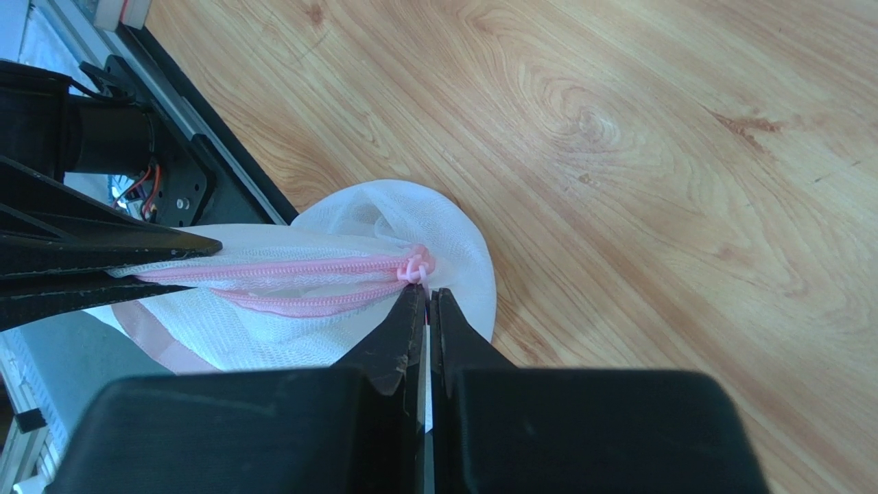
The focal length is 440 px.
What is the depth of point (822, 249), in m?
0.171
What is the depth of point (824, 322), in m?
0.172
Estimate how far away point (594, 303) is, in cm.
21.7
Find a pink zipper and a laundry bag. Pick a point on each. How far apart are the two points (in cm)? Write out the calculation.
Pink zipper: at (398, 272), depth ≈ 14.0 cm
Laundry bag: at (300, 283), depth ≈ 14.3 cm
Offset in the image plane ≈ 3.2 cm
Depth offset = 14.3 − 14.0 = 0.3 cm
Straight-line distance = √(offset in the image plane² + depth offset²) = √(3.2² + 0.3²) = 3.2 cm
